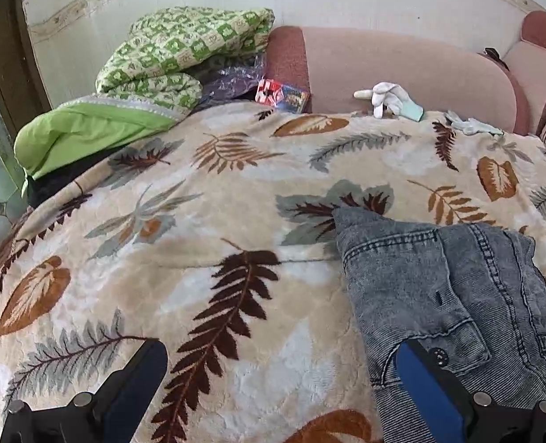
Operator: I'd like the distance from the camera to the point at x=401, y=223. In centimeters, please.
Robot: 20.7 cm
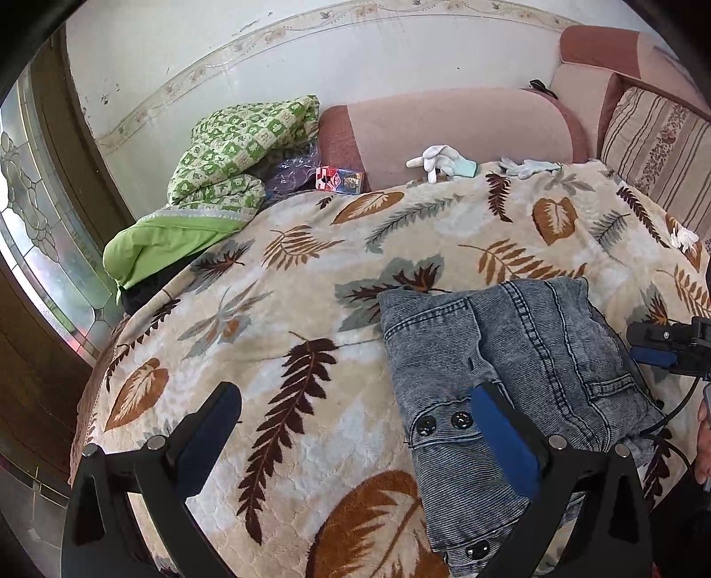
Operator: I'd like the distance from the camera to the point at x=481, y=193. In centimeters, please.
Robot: 45.1 cm
